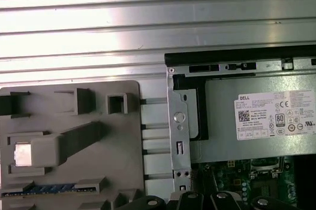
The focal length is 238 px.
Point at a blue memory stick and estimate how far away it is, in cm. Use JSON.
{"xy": [53, 187], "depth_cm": 35.4}
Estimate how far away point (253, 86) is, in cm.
22.3
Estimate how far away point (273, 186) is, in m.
0.36
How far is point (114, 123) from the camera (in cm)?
37.2
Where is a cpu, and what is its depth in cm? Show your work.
Location: (21, 153)
Opposite edges: (22, 143), (22, 166)
Size in the image = 166 - 143 = 23 px
Real size ~ 3.5 cm
Distance = focal length * real size / size in the image = 238 * 3.5 / 23 = 36.2 cm
